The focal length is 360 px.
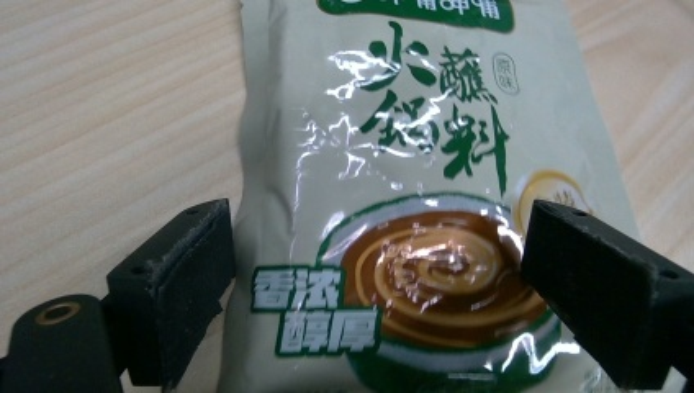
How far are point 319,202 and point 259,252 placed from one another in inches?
0.86

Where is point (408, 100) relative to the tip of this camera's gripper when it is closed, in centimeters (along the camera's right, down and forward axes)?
(0.9, -3.7, 0.0)

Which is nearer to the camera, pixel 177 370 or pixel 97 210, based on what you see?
pixel 177 370

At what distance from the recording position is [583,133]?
12.6 centimetres

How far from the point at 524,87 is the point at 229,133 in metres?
0.105

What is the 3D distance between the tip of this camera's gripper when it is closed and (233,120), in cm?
5.9

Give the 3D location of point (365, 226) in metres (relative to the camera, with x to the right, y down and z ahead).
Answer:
(0.006, 0.009, 0.099)

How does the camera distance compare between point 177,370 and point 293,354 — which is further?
point 293,354

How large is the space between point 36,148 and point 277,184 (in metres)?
0.080

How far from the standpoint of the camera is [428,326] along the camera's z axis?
9.2 centimetres

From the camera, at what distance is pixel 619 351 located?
2.58 inches

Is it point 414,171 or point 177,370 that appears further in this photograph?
point 414,171

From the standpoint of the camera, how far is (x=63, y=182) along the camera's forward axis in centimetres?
10.9

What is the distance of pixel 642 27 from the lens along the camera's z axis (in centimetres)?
14.6

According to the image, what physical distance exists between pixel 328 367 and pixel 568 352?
0.058 meters

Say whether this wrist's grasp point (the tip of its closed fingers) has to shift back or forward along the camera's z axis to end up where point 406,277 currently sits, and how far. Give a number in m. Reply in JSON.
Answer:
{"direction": "back", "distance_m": 0.018}

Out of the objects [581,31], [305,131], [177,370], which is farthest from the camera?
[581,31]

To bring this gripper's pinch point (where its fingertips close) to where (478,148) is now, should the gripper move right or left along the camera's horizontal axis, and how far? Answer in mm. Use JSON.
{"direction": "right", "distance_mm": 31}

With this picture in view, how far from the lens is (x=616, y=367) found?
0.218 ft

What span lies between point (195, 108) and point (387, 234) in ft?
0.257

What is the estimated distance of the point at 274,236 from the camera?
0.329 feet

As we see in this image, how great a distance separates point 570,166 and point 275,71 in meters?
0.105

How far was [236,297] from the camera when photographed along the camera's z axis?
0.086 metres

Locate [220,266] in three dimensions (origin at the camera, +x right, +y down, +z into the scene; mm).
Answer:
(-28, 16, 80)

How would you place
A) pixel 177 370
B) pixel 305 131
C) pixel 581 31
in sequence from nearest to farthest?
pixel 177 370 → pixel 305 131 → pixel 581 31

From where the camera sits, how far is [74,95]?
0.120 meters

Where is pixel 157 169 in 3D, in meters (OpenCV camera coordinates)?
(-0.060, -0.008, 0.113)
